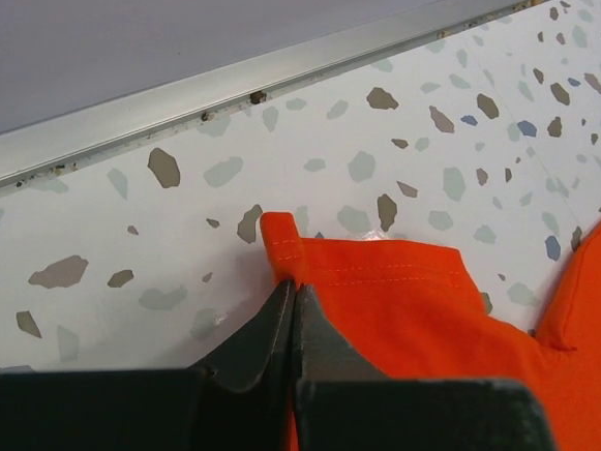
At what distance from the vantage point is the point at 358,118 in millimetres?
226

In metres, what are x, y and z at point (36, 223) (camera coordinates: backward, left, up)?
(-0.170, 0.109, 0.001)

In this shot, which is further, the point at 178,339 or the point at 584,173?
the point at 584,173

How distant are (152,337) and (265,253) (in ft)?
0.197

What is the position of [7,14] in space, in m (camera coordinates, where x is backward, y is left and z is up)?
(-0.186, 0.132, 0.095)

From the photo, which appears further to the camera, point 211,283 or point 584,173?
point 584,173

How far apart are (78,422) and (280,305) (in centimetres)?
8.5

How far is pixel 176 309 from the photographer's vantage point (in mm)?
175

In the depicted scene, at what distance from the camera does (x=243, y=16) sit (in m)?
0.220

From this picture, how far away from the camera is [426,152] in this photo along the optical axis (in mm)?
232

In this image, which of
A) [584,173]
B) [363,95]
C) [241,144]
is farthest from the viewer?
[584,173]

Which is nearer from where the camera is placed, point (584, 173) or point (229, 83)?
point (229, 83)

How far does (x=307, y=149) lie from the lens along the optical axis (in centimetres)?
21.2

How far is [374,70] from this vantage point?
0.237 m

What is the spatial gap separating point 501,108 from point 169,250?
22.4 centimetres

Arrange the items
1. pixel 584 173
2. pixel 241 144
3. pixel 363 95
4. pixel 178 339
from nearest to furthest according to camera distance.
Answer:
pixel 178 339
pixel 241 144
pixel 363 95
pixel 584 173

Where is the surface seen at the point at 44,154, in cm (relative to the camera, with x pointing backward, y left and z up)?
(-17.9, 11.1, 3.1)

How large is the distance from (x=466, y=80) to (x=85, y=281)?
0.805 ft

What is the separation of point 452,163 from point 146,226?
17.1cm

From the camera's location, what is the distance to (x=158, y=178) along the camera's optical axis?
0.188 m

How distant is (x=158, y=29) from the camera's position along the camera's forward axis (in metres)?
0.204

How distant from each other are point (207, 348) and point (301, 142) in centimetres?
11.1

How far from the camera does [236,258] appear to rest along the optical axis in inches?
7.38
